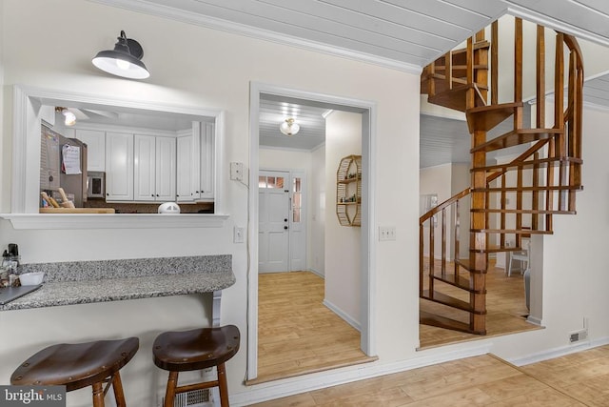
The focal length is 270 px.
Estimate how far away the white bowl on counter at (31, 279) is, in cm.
138.9
